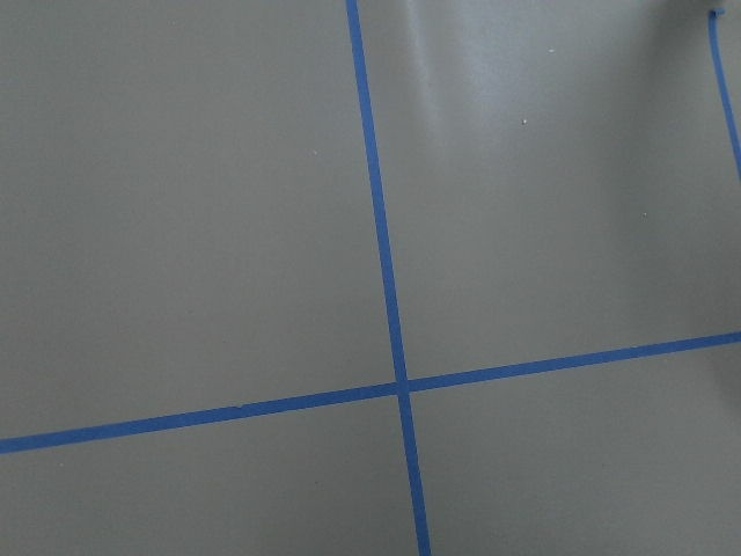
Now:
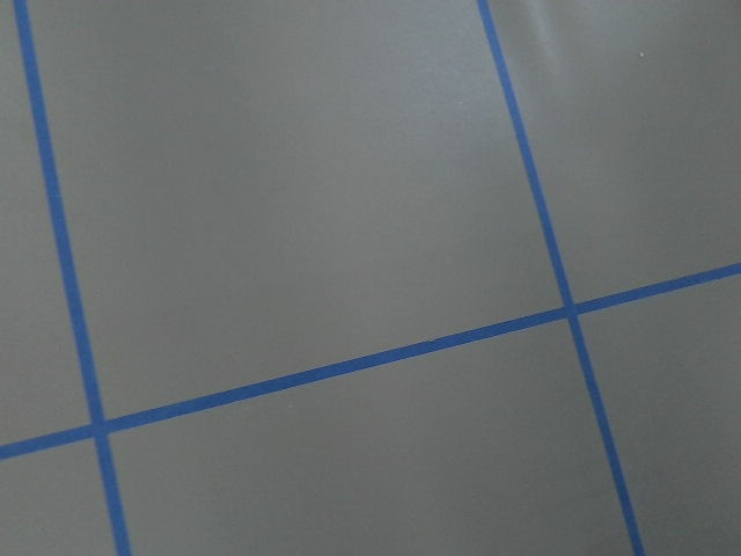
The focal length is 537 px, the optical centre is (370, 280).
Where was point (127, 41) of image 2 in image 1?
out of view
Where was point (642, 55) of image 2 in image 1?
[524, 122]
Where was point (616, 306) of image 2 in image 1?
[454, 387]
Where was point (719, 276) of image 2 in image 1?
[575, 366]
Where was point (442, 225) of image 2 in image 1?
[272, 281]
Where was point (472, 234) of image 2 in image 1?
[305, 294]
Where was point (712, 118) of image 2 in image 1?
[593, 197]
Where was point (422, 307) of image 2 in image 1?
[234, 367]
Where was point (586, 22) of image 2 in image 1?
[468, 81]
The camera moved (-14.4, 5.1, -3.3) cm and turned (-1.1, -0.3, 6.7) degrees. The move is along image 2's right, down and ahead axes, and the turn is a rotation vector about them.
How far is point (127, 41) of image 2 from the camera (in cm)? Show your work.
Same point in image 1: out of view, so can't triangulate
Depth ≈ 45.7 cm
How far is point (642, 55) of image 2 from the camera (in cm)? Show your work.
Same point in image 1: (524, 122)
Lens distortion: small
Without the rotation = (524, 122) rotated by (1.1, 0.3, -6.7) degrees = (508, 93)
Disparity in x = 508 − 642 = -134 px
Pixels from centre = 508 − 370 = 138 px
Depth = (focal length × move right − pixels from centre × move ahead) / disparity = (537 × (-14.4) − 138 × (-3.3)) / (-134) = (-7732.8 − (-455.4)) / (-134) = -7277.4 / (-134) = 54.3 cm
